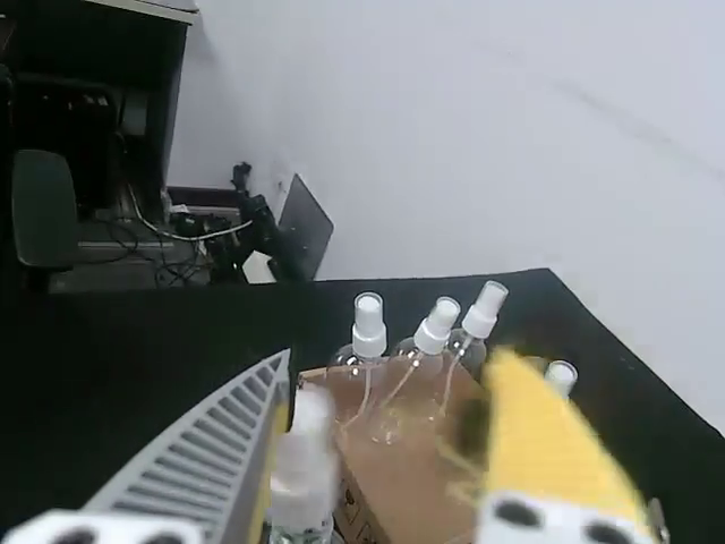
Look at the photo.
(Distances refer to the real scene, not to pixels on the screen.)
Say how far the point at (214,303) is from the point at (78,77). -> 148.1 cm
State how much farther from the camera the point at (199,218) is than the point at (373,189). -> 63.0 cm
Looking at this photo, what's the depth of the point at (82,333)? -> 43.0 cm
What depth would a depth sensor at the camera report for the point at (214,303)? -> 51.0 cm
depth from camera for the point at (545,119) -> 78.8 cm
